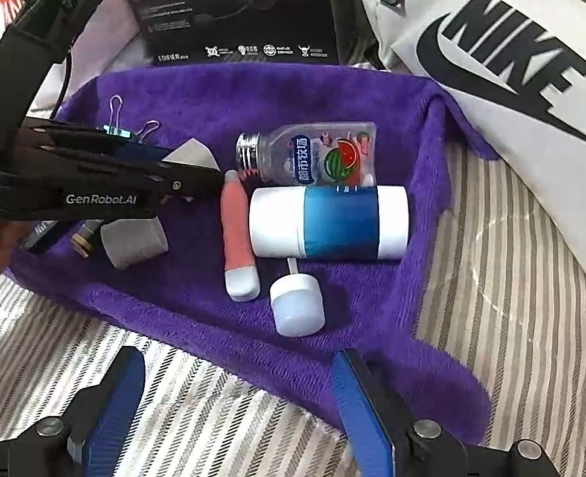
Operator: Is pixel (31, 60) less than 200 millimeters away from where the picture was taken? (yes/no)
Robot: yes
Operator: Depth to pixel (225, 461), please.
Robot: 5.6 inches
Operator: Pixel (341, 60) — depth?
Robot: 12.4 inches
